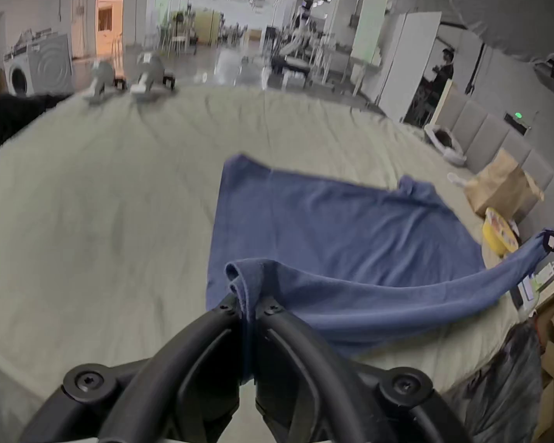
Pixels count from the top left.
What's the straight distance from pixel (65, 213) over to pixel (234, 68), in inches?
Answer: 162.7in
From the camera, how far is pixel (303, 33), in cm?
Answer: 273.9cm
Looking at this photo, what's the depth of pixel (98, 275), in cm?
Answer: 21.9cm
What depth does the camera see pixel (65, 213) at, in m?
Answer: 0.255m
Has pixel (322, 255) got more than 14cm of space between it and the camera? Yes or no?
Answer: yes
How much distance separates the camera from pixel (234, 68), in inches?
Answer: 130.2in
